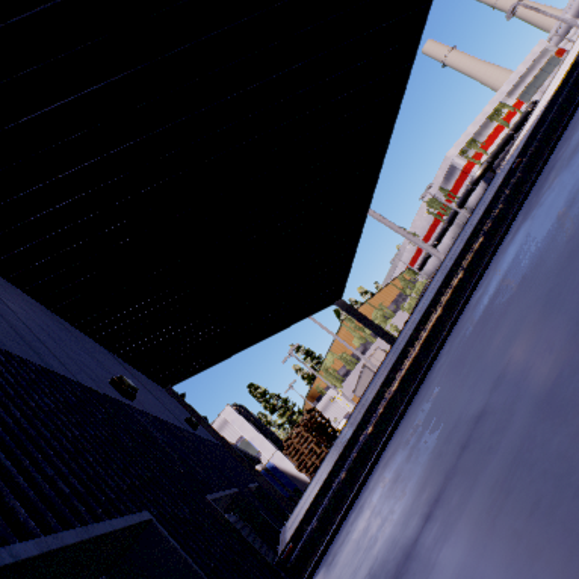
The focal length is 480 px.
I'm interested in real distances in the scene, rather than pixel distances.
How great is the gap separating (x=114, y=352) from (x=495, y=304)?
32.5 ft

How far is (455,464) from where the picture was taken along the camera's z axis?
133 cm

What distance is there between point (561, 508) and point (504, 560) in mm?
135

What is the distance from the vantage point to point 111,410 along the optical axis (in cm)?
460

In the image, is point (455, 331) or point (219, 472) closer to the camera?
point (455, 331)

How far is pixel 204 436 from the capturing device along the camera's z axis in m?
12.2

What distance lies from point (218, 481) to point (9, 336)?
401cm

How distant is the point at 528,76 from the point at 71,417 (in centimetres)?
7499

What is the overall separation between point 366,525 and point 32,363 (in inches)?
108

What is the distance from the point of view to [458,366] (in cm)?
204

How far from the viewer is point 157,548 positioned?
8.36 feet

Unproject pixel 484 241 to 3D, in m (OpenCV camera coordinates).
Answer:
(2.04, -0.56, 5.57)

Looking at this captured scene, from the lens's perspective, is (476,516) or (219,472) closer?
(476,516)

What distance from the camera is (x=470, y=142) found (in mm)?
61463

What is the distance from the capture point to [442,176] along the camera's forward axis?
64.1 m

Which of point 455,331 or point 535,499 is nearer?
point 535,499

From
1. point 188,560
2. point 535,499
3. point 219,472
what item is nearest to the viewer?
point 535,499

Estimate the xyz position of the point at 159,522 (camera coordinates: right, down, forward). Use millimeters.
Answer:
(-780, 1341, 2879)

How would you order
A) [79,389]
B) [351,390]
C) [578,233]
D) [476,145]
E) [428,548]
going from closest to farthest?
[428,548] → [578,233] → [79,389] → [476,145] → [351,390]

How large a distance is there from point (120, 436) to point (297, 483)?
3604 cm

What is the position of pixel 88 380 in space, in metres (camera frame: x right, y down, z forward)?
(-2.15, 0.95, 4.98)

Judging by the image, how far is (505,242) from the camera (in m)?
2.84

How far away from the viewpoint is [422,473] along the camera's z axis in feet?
5.24
